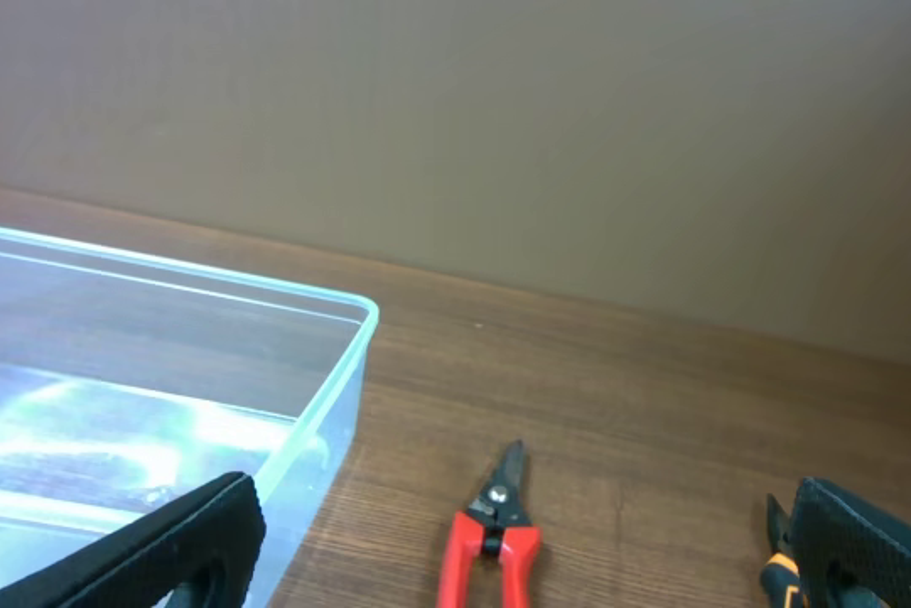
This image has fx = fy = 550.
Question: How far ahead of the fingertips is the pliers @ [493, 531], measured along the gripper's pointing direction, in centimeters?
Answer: 15.4

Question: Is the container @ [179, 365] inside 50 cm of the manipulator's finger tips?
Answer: yes

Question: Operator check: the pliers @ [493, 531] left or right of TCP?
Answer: left

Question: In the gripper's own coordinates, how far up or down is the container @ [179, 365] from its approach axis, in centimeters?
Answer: 11.7 down

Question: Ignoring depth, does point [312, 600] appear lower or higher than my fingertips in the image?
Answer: lower

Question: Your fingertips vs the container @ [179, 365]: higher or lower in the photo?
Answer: lower

